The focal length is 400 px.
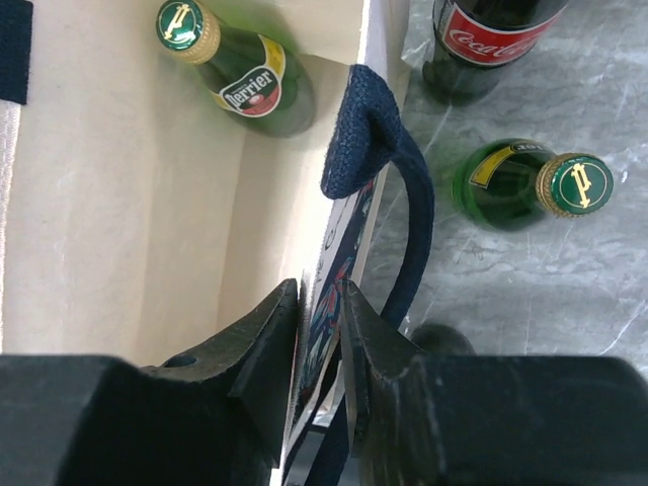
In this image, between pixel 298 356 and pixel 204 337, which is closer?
pixel 298 356

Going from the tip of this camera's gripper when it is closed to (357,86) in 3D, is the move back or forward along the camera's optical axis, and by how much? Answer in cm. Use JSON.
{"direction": "back", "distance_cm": 3.9}

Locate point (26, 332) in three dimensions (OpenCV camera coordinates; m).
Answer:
(-0.144, 0.043, 0.186)

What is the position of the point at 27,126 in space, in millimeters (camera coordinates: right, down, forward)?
(-126, -48, 163)

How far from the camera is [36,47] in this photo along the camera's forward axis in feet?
0.519

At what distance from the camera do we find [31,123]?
164 millimetres

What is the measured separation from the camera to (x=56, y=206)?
0.183m

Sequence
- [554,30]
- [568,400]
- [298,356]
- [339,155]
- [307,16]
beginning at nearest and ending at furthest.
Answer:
1. [568,400]
2. [339,155]
3. [298,356]
4. [307,16]
5. [554,30]

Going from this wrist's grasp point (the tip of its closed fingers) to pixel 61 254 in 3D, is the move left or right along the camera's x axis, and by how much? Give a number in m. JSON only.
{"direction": "left", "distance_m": 0.125}

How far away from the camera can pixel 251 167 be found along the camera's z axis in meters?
0.376

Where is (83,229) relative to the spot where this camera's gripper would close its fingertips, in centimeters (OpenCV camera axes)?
(-11.9, -2.4, 4.9)

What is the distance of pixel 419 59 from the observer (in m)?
0.346

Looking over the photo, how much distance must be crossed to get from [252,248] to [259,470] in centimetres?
30.8

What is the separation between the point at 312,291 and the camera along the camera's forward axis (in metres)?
0.136

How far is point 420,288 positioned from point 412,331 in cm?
4.3

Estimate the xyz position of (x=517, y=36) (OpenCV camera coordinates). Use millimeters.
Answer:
(90, -98, 189)

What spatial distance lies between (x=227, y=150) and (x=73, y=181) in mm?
167

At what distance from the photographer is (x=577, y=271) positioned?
1.134 ft

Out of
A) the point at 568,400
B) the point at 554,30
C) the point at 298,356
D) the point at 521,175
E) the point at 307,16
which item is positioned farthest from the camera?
the point at 554,30

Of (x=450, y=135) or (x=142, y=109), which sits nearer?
(x=142, y=109)

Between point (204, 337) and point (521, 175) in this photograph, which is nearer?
point (521, 175)

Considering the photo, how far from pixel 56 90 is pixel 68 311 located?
4.20 inches

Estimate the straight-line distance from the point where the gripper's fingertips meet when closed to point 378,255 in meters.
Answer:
0.230

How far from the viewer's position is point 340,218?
143 mm

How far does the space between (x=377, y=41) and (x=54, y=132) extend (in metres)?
0.145

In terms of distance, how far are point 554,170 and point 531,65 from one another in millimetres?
212

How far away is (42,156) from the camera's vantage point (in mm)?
171
